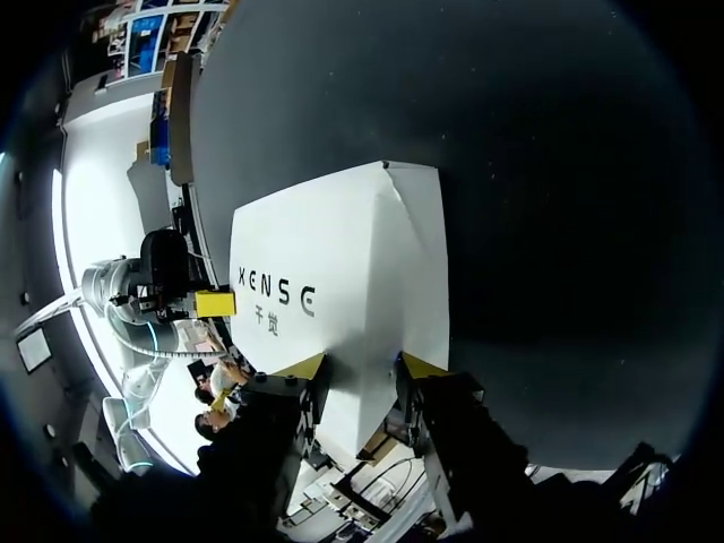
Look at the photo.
viewer distance to the spot at (493,258) (cm)	10.5
distance between the spot at (190,328) and the spot at (411,236) (cm)	350.9
3D dist the spot at (195,222) to the spot at (532,438) (cm)	145.3
the spot at (532,438) z-depth (cm)	10.6
